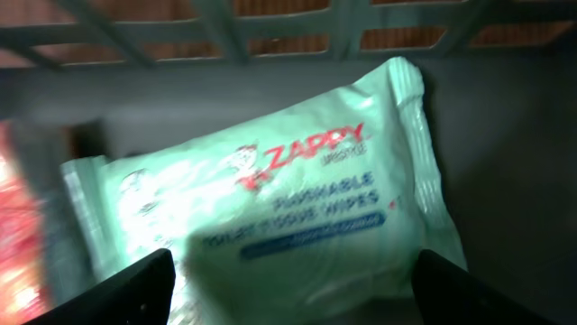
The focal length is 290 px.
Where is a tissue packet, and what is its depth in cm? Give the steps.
Position in the image: (291, 206)
Edges: (98, 274), (436, 166)
Size in pixels = √((436 - 98)² + (274 - 166)²) = 355 px
Physical size ≈ 13.0 cm
Distance from the camera = focal length × physical size / size in pixels = 290 × 13.0 / 355 = 10.6 cm
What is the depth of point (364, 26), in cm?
8.7
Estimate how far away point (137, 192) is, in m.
0.106
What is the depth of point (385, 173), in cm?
9.6
